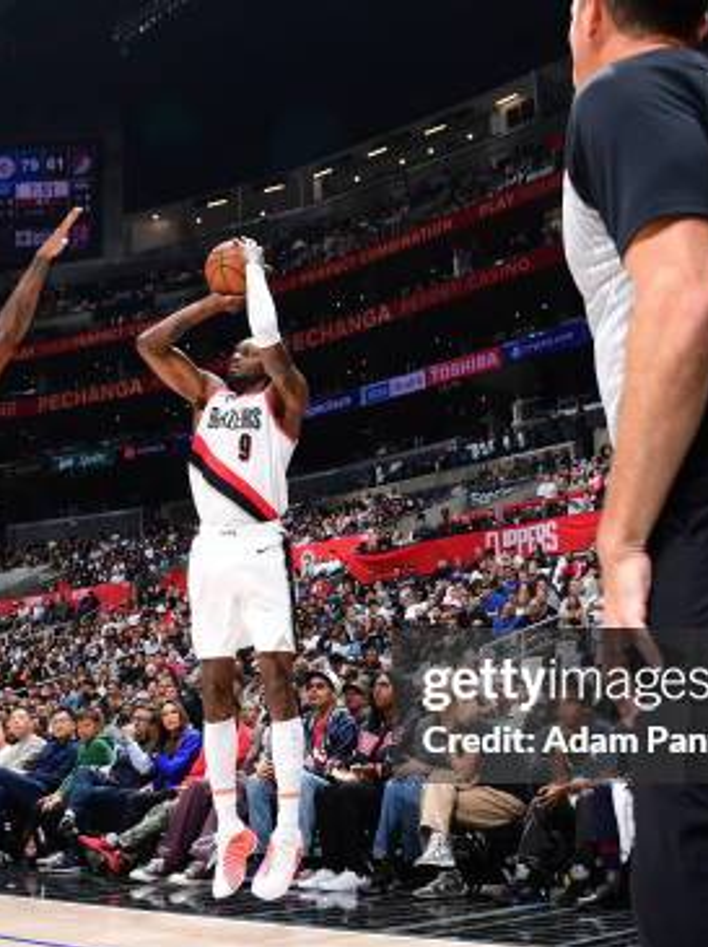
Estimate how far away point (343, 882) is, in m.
6.418
